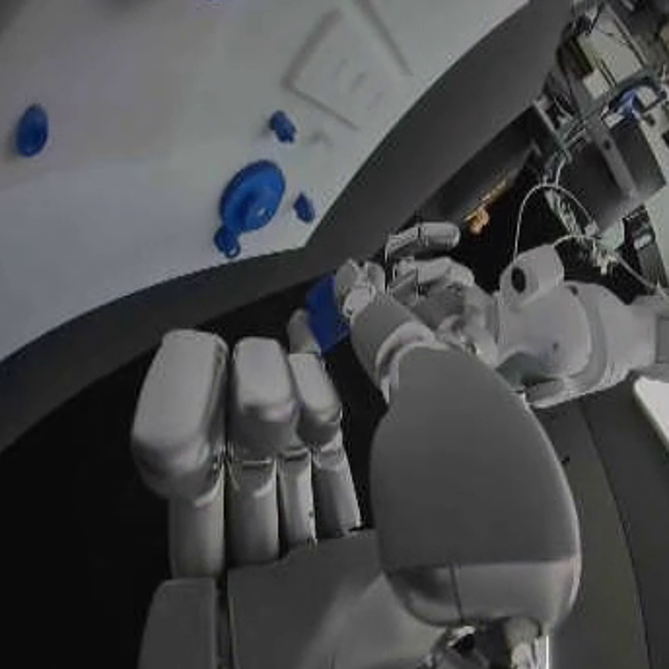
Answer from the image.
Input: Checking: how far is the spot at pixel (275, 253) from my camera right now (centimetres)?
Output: I'd say 35.3 centimetres.
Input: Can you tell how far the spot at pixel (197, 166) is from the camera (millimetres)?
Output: 154 millimetres.
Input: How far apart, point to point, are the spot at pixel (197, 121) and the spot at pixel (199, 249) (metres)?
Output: Estimated: 0.109 metres.
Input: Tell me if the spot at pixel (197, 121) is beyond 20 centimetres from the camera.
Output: no
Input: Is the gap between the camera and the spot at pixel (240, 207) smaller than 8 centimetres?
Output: no
